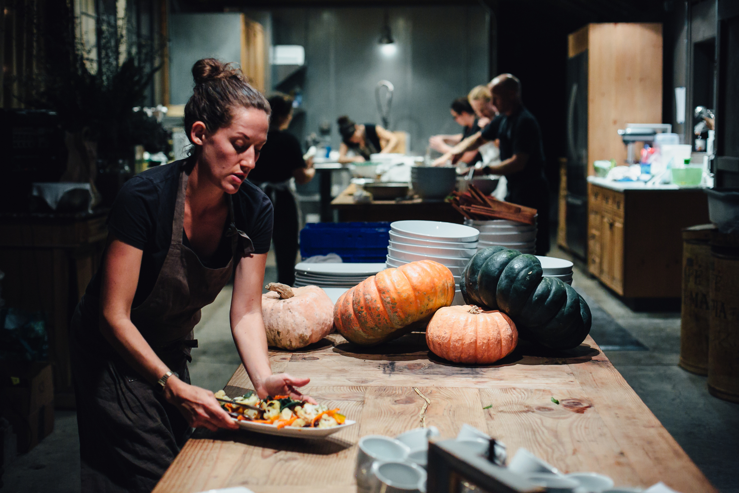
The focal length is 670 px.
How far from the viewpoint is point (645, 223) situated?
5531 mm

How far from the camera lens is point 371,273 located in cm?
249

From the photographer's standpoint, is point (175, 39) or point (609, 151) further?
point (175, 39)

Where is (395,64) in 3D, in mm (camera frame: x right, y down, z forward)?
(414, -2891, 10633)

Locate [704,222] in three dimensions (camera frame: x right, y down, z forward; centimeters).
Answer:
(269, -19, 536)

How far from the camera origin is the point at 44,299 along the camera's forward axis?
349 cm

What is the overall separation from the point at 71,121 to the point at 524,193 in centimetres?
301

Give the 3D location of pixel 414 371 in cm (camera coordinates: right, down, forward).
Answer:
(12, 34, 183)

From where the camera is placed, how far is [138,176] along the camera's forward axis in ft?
5.01

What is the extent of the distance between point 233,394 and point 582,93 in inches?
254

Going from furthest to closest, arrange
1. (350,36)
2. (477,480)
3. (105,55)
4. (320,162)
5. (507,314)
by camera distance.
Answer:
(350,36)
(320,162)
(105,55)
(507,314)
(477,480)

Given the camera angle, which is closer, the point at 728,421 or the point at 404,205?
the point at 728,421

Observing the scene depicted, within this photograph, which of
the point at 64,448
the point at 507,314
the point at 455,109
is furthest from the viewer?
the point at 455,109

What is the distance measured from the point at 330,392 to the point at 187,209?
1.86 feet

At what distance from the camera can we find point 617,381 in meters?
1.72

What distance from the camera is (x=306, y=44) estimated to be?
10578mm

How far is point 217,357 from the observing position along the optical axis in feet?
14.5

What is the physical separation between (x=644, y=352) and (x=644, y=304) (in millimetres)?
1242

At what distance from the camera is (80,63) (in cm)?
396

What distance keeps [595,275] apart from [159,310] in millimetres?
5789

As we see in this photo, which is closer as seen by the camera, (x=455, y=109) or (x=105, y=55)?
(x=105, y=55)

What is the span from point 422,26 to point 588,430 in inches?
391

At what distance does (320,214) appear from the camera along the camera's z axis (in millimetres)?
7566
